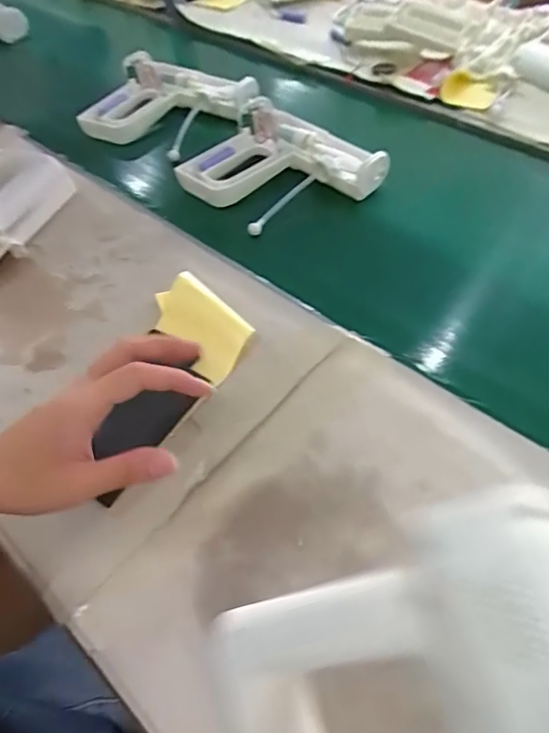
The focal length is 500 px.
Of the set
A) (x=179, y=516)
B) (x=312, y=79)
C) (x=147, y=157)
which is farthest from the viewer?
(x=312, y=79)

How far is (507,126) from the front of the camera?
70.7 centimetres

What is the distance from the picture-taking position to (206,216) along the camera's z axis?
2.181ft

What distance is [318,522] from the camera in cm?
39.1

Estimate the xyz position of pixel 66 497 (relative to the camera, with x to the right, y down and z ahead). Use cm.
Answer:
(-12.5, 7.9, 30.1)

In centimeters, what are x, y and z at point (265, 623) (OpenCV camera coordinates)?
(-0.5, 13.5, 26.0)

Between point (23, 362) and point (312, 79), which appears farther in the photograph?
point (312, 79)

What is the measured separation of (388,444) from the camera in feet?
1.37

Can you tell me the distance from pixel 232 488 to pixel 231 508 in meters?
0.02

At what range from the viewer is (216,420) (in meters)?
0.46

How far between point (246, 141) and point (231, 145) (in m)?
0.02

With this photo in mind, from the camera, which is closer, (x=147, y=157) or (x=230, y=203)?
(x=230, y=203)

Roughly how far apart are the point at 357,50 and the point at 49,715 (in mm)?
975

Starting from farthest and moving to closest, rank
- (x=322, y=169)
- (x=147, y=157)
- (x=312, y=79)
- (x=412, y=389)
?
(x=312, y=79)
(x=147, y=157)
(x=322, y=169)
(x=412, y=389)

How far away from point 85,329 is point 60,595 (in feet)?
0.89

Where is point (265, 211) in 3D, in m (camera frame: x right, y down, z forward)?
(-0.012, -0.189, 0.627)

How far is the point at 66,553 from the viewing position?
39.3cm

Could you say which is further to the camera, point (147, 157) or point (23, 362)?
point (147, 157)

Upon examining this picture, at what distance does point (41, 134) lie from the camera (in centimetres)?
83.0

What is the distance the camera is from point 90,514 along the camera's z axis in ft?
1.34

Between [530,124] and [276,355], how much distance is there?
1.708 feet

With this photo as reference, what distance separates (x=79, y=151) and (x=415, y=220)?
539mm

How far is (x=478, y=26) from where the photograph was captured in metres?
0.80
